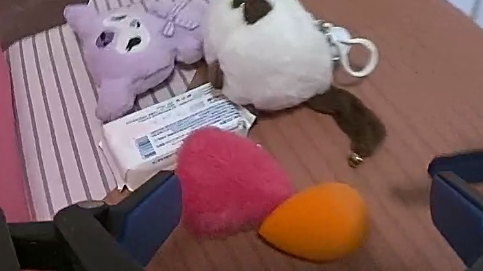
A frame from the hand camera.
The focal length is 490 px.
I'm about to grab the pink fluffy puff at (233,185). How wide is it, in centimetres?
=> 5.7
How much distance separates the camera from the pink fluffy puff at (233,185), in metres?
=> 0.231
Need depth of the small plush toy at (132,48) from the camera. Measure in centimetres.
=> 30.1
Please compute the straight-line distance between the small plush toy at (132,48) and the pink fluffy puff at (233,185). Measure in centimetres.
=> 12.5
